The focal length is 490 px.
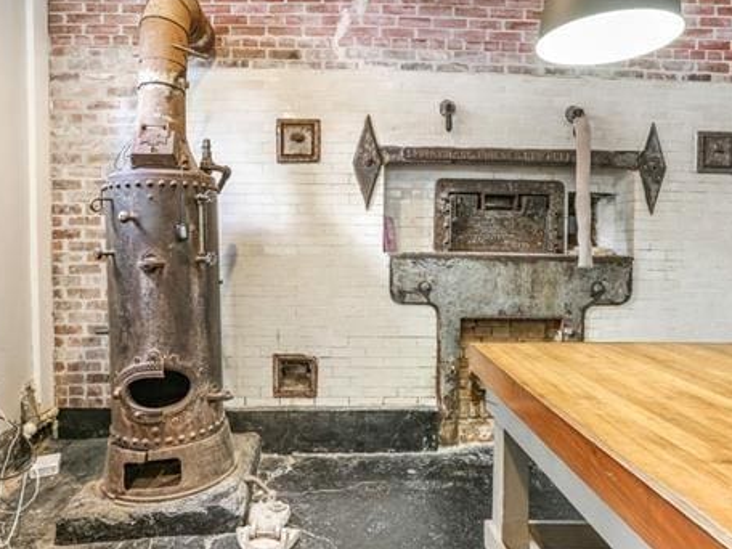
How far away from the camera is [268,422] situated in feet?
9.77

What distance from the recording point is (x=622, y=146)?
309 centimetres

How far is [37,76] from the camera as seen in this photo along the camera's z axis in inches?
107

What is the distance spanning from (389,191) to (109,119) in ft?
5.83

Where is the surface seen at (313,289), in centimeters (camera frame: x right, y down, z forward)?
(-32, 9, 299)

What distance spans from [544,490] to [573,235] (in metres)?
1.57

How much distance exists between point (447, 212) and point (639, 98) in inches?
53.9

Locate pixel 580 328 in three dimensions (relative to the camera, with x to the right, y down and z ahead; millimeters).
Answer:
(1319, 327, 3137)

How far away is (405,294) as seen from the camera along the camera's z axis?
3.02 m

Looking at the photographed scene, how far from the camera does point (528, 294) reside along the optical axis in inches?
122

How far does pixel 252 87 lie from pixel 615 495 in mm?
2734

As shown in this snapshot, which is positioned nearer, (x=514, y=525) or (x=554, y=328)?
(x=514, y=525)

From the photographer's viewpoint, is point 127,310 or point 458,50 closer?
point 127,310

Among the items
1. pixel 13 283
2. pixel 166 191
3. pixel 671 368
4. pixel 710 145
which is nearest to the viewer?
pixel 671 368

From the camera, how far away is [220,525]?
7.08ft

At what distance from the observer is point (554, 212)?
3229 mm

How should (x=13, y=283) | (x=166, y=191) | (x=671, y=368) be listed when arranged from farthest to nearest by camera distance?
(x=13, y=283), (x=166, y=191), (x=671, y=368)

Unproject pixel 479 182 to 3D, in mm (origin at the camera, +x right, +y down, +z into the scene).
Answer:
(714, -592, 3140)

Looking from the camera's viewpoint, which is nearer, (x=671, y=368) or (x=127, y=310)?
(x=671, y=368)

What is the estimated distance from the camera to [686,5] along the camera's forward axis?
10.3ft

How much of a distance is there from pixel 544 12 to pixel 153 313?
192 cm

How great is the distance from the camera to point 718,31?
314cm

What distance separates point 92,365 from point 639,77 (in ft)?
12.6
